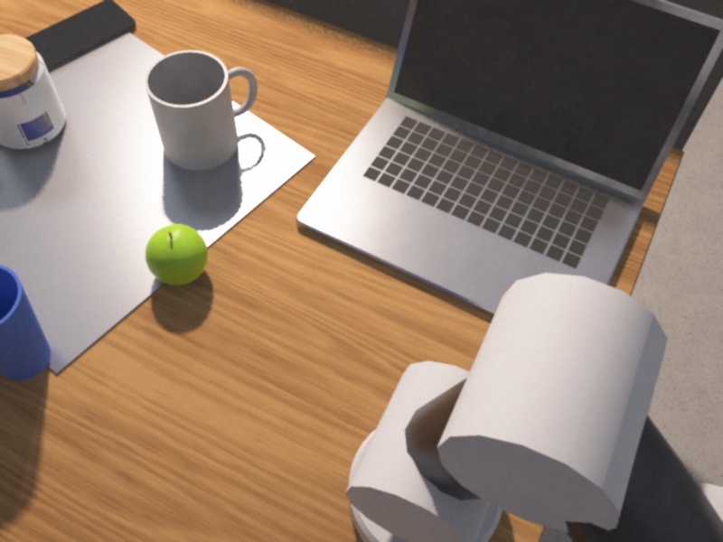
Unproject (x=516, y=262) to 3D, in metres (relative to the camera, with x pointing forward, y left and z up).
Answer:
(0.814, -0.168, 0.009)

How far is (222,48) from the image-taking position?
39.81 inches

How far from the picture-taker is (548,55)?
840 mm

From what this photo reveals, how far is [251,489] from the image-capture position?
0.68 metres

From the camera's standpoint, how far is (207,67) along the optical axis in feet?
2.84

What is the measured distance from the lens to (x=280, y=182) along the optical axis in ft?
2.89

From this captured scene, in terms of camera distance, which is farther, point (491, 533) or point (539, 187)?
point (539, 187)

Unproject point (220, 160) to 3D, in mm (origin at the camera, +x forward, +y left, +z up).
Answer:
(889, 167, 131)

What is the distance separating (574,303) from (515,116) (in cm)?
51.0

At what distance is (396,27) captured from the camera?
46.04 inches

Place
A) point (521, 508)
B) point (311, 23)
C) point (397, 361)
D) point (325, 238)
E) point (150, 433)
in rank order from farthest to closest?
1. point (311, 23)
2. point (325, 238)
3. point (397, 361)
4. point (150, 433)
5. point (521, 508)

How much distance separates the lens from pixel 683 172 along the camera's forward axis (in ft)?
6.54

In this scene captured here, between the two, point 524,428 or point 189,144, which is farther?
point 189,144

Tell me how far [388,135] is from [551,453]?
0.60m

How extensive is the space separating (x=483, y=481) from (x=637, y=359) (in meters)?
0.11

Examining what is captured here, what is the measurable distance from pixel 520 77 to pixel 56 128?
1.815 ft

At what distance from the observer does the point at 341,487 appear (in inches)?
27.05
